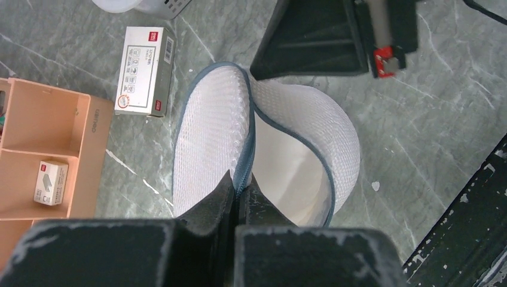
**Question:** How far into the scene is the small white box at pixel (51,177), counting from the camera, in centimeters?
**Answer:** 33 centimeters

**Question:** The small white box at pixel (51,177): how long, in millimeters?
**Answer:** 57 millimeters

